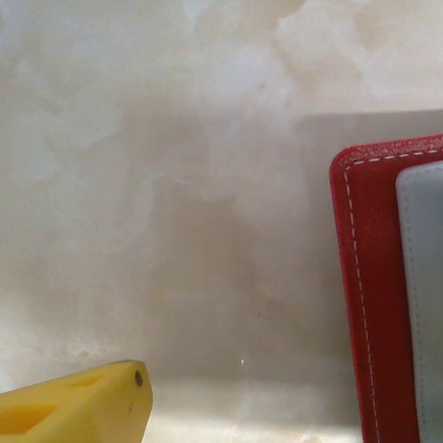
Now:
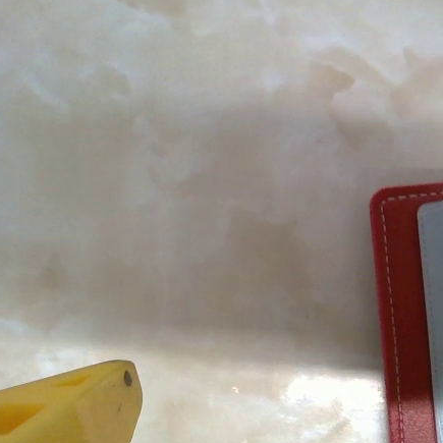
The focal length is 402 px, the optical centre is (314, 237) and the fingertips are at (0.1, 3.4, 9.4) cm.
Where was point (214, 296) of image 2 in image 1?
[142, 294]
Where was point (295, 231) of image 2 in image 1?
[238, 208]
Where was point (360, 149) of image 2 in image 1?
[316, 94]
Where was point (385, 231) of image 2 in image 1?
[351, 208]
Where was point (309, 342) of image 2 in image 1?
[263, 348]
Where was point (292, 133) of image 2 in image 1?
[226, 79]
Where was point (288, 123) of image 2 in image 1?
[219, 64]
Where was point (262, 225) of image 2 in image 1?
[195, 201]
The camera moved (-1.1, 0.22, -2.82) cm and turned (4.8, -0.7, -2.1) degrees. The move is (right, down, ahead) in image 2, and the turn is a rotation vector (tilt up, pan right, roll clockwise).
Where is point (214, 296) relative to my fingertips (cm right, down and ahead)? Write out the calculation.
Same point in image 1: (142, 294)
Lens distortion: small
Without the rotation = (142, 294) rotated by (-4.8, 0.7, 2.1) degrees = (143, 322)
Parallax in x = 143 − 214 = -71 px
Pixels from centre = 143 − 314 = -171 px
Depth = (focal length × move right − pixels from centre × move ahead) / parallax = (402 × (-1.1) − (-171) × (-2.82)) / (-71) = (-442.2 − 482.22) / (-71) = -924.42 / (-71) = 13.0 cm
Right of the camera = (x − centre x) × depth / focal length = (214 − 314) × 13.0 / 402 = -3.2 cm
Down from the camera = (y − centre y) × depth / focal length = (296 − 237) × 13.0 / 402 = 1.9 cm
From the fingertips = (right, down, depth) − fingertips = (-3.2, 1.9, 13.0) − (0.1, 3.4, 9.4) = (-3.3, -1.5, 3.6) cm
Between the fingers? no
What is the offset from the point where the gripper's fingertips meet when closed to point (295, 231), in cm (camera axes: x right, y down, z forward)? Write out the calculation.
Same point in image 1: (238, 208)
Lens distortion: small
Without the rotation = (238, 208) rotated by (-4.8, 0.7, 2.1) degrees = (244, 239)
Parallax in x = 244 − 295 = -51 px
Pixels from centre = 244 − 314 = -70 px
Depth = (focal length × move right − pixels from centre × move ahead) / parallax = (402 × (-1.1) − (-70) × (-2.82)) / (-51) = (-442.2 − 197.4) / (-51) = -639.6 / (-51) = 12.5 cm
Right of the camera = (x − centre x) × depth / focal length = (295 − 314) × 12.5 / 402 = -0.6 cm
Down from the camera = (y − centre y) × depth / focal length = (231 − 237) × 12.5 / 402 = -0.2 cm
From the fingertips = (right, down, depth) − fingertips = (-0.6, -0.2, 12.5) − (0.1, 3.4, 9.4) = (-0.7, -3.6, 3.1) cm
Between the fingers? no
